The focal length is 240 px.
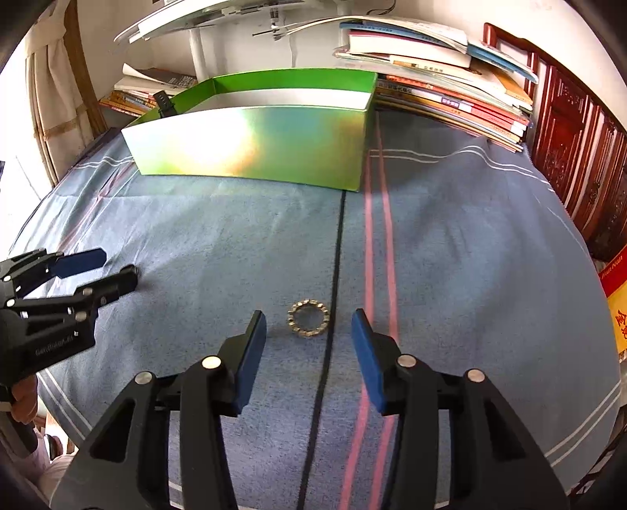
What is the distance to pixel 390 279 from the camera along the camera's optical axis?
0.143 metres

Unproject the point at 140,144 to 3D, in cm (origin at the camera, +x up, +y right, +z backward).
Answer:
(12.5, -19.3, -20.4)

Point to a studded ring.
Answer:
[308,316]

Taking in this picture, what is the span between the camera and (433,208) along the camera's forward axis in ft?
0.570

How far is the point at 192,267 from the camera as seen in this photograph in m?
0.157

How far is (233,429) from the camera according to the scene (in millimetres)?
92

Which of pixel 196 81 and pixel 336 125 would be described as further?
pixel 196 81

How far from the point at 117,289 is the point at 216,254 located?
3.11 inches

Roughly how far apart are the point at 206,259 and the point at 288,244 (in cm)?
6.0

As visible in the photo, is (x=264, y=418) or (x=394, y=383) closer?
(x=394, y=383)

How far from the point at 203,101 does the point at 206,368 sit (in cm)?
40.2

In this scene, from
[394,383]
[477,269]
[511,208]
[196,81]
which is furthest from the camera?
[196,81]

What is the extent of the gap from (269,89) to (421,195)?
29.1 centimetres

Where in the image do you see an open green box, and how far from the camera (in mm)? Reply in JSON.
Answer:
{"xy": [254, 145], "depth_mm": 182}

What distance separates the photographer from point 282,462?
81mm

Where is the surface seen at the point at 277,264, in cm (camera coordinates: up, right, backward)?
(-0.6, -2.1, -15.5)

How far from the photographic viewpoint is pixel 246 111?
0.156 m

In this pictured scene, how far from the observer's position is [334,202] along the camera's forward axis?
0.189 meters

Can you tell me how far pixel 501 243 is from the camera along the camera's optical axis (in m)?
0.154
